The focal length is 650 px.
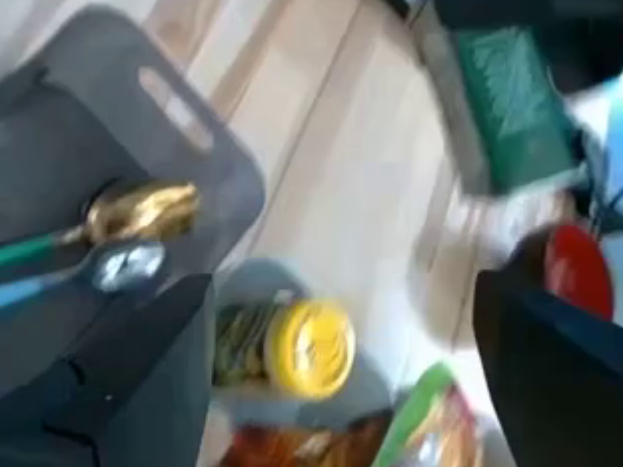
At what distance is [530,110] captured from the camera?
217mm

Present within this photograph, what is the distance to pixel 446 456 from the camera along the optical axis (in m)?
0.414

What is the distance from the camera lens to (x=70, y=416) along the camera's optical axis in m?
0.062

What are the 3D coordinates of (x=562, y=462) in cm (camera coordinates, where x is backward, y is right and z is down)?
(-8.2, 3.1, 2.8)

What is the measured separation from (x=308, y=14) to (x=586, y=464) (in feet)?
1.601

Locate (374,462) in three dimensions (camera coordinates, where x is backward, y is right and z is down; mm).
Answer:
(-379, 36, 130)

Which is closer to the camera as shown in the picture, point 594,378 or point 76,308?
point 594,378

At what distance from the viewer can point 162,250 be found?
369 mm

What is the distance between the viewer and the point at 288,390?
0.316m

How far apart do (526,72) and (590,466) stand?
0.166 m

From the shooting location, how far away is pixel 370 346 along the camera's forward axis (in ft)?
1.628

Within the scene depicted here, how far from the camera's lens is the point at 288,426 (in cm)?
37.7

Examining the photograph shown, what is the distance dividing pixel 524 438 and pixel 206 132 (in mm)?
291

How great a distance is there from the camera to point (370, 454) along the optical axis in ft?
1.208

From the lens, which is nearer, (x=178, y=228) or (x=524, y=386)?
(x=524, y=386)

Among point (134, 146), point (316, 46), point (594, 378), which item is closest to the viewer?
point (594, 378)

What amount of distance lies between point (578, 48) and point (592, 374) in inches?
9.33

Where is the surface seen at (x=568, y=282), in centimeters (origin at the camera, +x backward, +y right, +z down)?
(-61.7, 24.0, 4.5)

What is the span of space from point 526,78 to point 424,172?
36.0cm

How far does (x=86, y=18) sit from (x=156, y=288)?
15.2cm

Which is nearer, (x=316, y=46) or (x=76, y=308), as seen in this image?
(x=76, y=308)

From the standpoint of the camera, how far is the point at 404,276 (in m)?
0.534

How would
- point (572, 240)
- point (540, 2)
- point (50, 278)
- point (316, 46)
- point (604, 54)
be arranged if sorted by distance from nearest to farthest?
point (540, 2) < point (604, 54) < point (50, 278) < point (316, 46) < point (572, 240)
